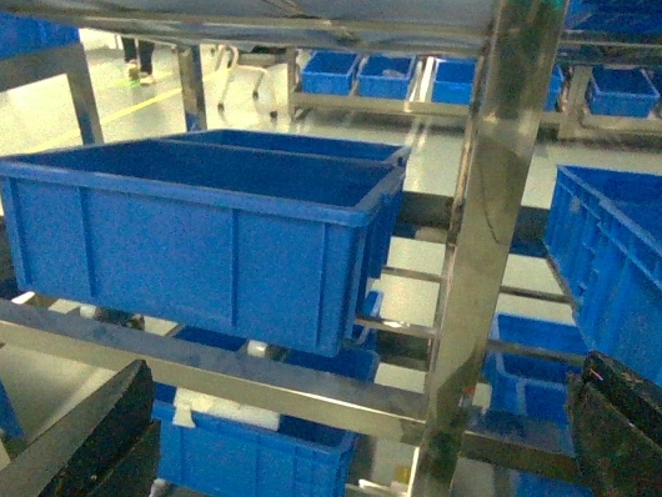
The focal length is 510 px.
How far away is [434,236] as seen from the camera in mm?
1175

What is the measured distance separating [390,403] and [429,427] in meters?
0.044

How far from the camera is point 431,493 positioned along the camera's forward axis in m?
0.527

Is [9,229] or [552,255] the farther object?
[552,255]

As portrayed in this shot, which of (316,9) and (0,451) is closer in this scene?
(316,9)

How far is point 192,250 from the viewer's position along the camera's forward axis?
555mm

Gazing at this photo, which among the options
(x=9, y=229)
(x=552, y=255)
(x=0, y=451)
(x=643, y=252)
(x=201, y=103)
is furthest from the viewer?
(x=201, y=103)

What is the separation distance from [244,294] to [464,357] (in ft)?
0.813

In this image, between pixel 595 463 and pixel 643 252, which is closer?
pixel 595 463

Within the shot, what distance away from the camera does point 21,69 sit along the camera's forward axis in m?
1.036

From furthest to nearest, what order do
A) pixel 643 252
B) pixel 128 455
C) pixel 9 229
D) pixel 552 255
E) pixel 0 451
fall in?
pixel 552 255
pixel 0 451
pixel 9 229
pixel 643 252
pixel 128 455

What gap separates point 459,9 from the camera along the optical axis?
44.4cm

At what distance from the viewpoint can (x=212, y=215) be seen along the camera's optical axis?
0.531 metres

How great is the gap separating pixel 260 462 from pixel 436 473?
1.220 feet

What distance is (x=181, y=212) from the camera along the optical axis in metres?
0.541

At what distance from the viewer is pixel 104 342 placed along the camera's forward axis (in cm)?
57.4

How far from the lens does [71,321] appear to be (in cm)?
60.7

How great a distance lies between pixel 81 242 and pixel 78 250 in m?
0.016

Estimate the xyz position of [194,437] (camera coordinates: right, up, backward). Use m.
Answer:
(-0.222, -0.309, -0.808)

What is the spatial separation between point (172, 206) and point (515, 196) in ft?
1.151

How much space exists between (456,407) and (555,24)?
0.321m

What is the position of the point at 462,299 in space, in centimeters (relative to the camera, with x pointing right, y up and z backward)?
(10.5, -4.1, -40.5)

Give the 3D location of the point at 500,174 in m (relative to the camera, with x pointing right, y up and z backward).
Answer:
(0.117, 0.051, -0.353)
